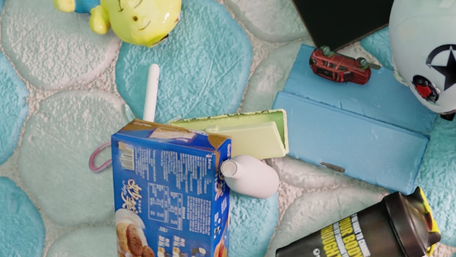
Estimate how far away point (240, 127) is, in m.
0.941
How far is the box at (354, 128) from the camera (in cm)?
96.7
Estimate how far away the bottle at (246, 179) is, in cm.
91.5
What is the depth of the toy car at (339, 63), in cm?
95.7
